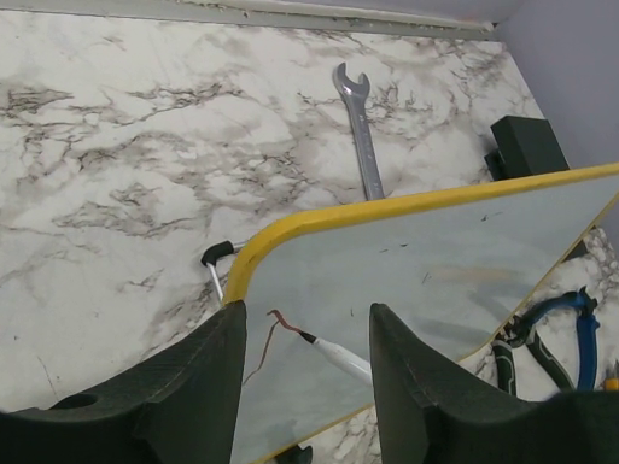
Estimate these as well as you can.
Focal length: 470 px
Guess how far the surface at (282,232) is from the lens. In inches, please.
5.7 in
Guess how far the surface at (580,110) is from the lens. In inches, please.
28.5 in
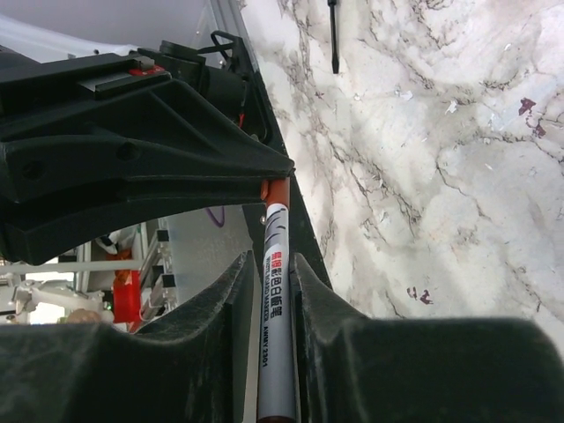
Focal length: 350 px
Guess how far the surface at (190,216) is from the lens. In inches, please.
27.4 in
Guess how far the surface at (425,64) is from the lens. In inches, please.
9.8 in
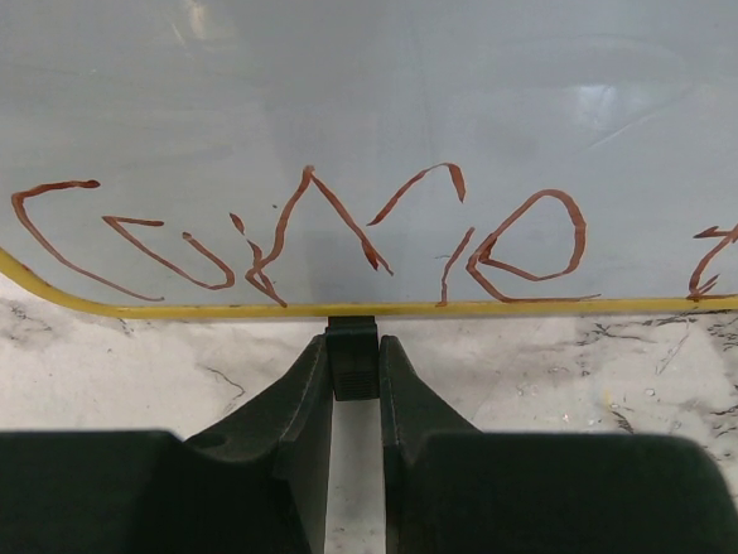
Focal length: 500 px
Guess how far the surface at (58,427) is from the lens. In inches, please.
6.3 in
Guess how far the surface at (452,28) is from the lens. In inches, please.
2.4 in
